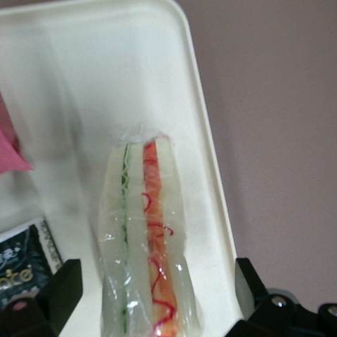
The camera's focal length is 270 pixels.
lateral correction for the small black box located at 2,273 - Left
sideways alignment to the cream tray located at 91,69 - Left by 6.0 centimetres
